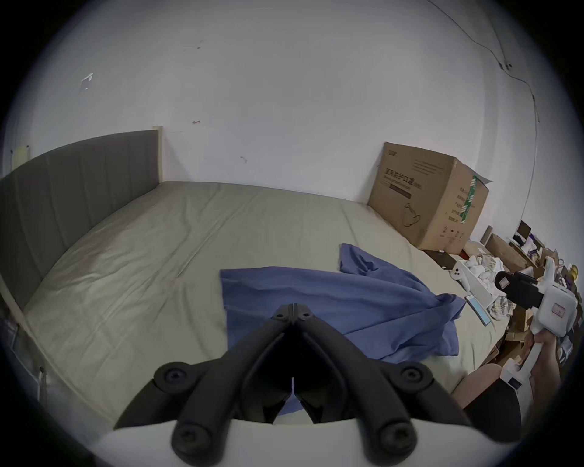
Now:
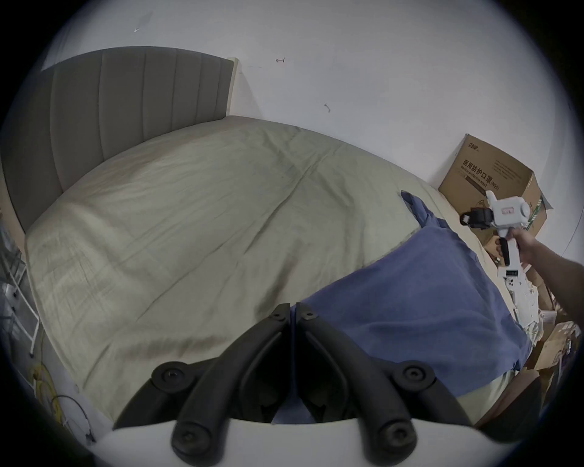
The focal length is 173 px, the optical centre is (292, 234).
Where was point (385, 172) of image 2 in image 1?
[296, 212]
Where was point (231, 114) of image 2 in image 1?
[164, 180]
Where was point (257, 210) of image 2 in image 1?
[164, 290]
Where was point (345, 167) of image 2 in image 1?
[247, 224]
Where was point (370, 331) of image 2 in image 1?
hidden
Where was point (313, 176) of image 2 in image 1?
[211, 247]
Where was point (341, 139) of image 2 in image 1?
[262, 185]
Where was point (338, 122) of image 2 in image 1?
[256, 170]
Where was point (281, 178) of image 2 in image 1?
[184, 257]
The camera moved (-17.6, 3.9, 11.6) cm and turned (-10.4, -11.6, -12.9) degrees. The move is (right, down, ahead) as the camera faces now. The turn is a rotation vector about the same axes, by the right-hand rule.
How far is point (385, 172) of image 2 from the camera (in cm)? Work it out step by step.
Match in image 1: (296, 212)
Lens distortion: too large to triangulate
Depth ~ 62.5 cm
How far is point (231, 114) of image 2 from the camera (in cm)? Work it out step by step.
Match in image 1: (164, 180)
Lens distortion: too large to triangulate
Depth ~ 88.3 cm
